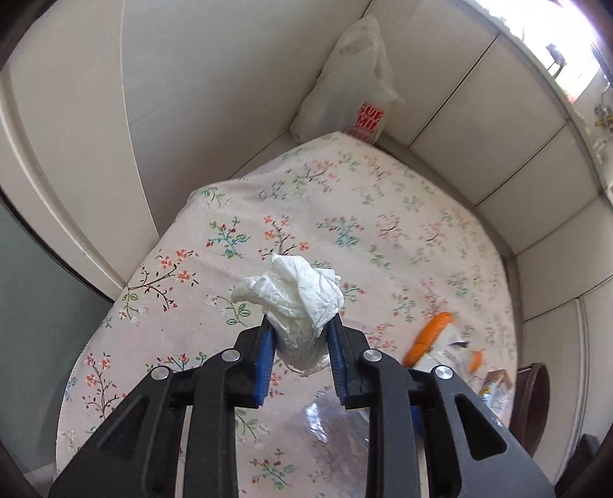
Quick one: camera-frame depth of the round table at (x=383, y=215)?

~29.9 cm

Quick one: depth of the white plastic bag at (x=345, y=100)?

~56.8 cm

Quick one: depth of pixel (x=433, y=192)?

~38.4 cm

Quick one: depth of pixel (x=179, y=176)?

~35.8 cm

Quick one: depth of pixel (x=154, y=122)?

~22.5 cm

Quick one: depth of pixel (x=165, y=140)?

~26.9 cm

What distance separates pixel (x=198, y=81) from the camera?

~24.1 cm

